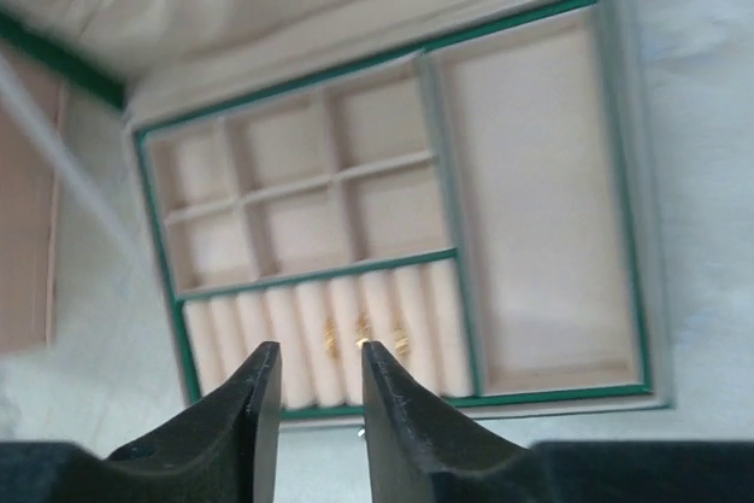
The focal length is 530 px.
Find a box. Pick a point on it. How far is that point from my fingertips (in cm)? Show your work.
Where the fingertips would meet: at (320, 351), depth ~ 15.0 cm
Box: at (400, 202), depth ~ 24.2 cm
Ahead = object depth - fingertip depth = 24.2 - 15.0 = 9.2 cm
Right of the fingertips ~ 3.6 cm
Down from the fingertips ~ -6.0 cm
Total distance = sqrt(ahead**2 + right**2 + down**2) = sqrt(9.2**2 + 3.6**2 + (-6.0)**2) = 11.6 cm
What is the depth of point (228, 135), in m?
0.26
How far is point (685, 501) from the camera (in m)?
0.03
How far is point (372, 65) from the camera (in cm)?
22.3
